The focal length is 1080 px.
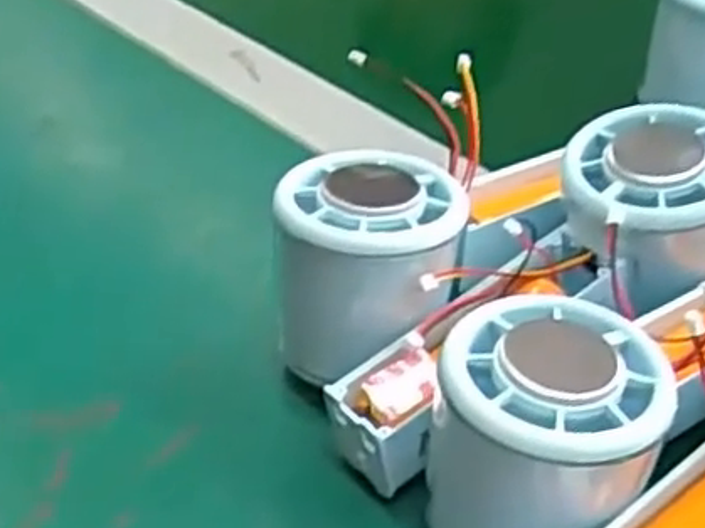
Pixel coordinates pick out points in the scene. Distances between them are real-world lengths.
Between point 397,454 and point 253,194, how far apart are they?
0.237 meters

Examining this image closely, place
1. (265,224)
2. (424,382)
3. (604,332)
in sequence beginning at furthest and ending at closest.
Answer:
(265,224)
(424,382)
(604,332)

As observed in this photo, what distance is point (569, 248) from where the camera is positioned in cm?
33.2

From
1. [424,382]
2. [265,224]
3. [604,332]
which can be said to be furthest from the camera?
[265,224]

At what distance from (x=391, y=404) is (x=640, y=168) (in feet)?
0.339

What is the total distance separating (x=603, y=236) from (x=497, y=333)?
0.204ft

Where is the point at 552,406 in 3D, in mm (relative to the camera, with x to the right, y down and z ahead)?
(46, 33, 249)

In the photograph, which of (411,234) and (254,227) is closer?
(411,234)

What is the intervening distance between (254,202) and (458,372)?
265mm

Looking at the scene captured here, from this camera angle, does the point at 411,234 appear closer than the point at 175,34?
Yes

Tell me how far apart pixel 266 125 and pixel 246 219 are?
0.185 ft

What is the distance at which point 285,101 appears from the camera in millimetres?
479

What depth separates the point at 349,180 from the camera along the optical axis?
12.72 inches

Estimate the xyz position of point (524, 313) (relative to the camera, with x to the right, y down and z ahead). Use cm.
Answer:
(4.4, 1.3, 27.8)

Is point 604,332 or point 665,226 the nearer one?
point 604,332

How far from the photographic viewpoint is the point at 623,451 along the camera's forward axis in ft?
0.796

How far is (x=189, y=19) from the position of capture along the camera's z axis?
1.761ft

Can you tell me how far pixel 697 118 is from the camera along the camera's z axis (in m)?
0.331

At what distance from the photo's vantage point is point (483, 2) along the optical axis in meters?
1.017

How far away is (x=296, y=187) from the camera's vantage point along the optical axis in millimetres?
319

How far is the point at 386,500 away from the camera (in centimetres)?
30.6

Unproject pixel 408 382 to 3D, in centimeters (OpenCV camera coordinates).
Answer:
(1.6, 3.3, 30.2)

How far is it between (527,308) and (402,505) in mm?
69
